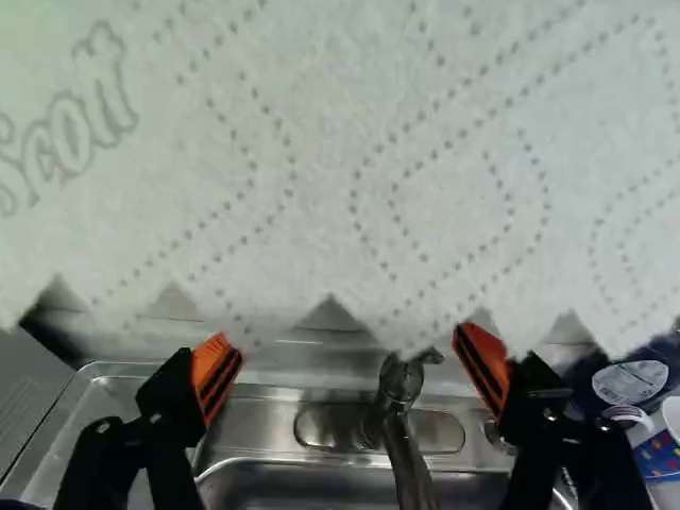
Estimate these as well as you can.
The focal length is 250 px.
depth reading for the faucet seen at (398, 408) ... 28cm
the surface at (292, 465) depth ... 36cm
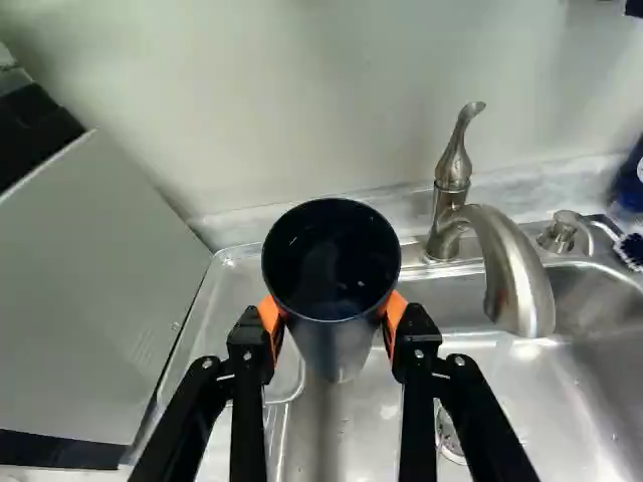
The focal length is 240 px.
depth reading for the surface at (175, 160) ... 44cm
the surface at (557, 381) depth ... 46cm
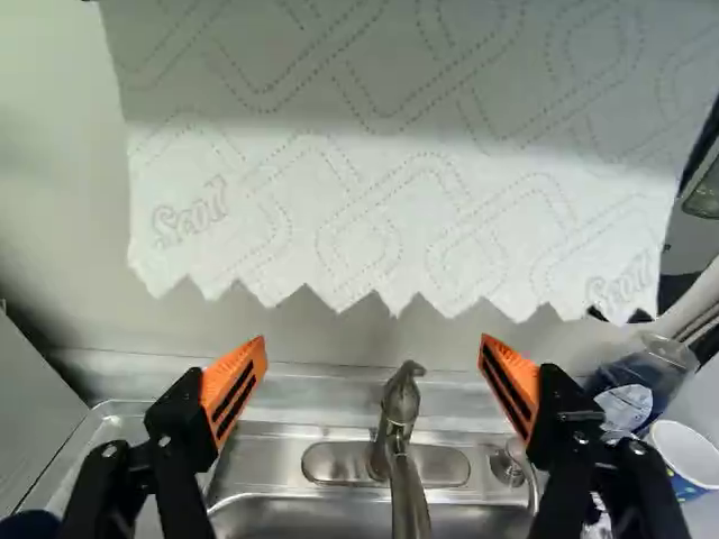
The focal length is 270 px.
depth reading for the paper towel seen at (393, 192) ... 10cm
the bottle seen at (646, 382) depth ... 37cm
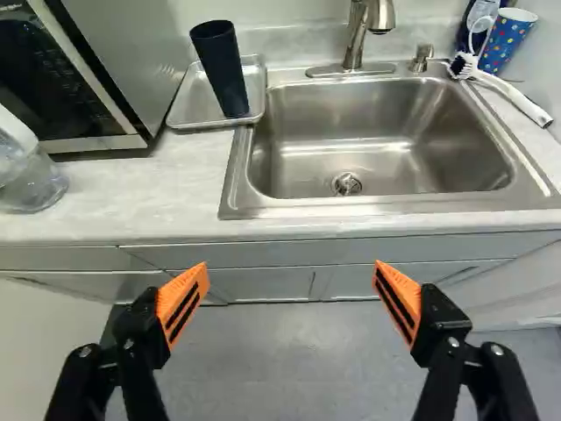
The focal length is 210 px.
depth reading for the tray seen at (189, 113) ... 55cm
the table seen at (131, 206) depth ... 41cm
